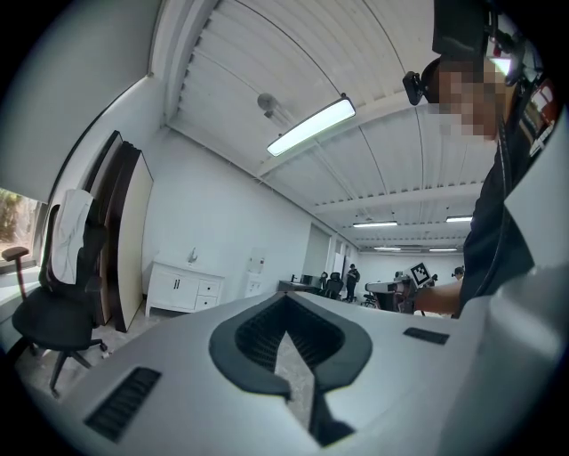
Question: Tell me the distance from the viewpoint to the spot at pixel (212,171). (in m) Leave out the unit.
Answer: 2.243

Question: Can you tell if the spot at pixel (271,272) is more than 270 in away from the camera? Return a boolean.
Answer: false

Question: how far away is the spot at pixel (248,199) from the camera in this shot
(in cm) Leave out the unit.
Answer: 273.3

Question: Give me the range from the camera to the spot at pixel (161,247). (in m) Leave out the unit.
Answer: 1.634

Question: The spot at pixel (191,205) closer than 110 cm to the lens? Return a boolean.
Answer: false

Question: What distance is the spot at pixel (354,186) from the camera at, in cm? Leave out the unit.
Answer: 256.2

